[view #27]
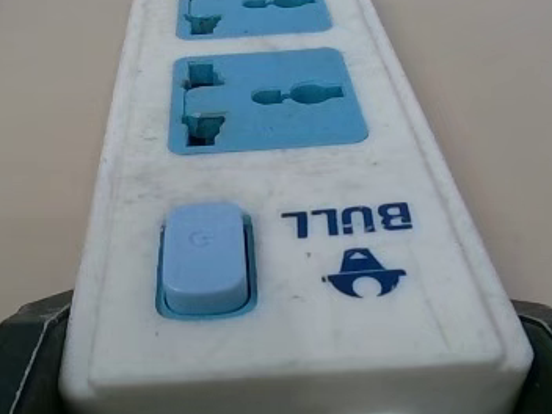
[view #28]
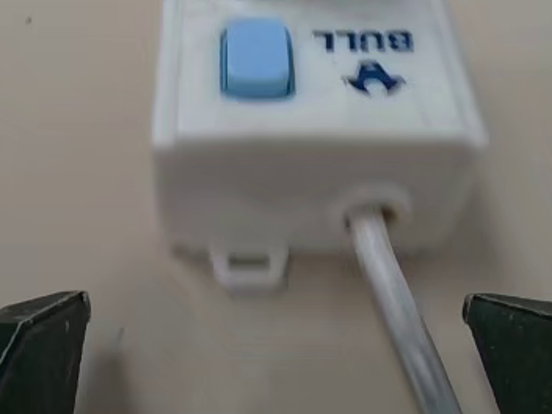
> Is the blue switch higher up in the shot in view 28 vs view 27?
Yes.
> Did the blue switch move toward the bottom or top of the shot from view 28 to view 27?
Bottom.
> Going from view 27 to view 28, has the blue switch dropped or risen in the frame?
Risen.
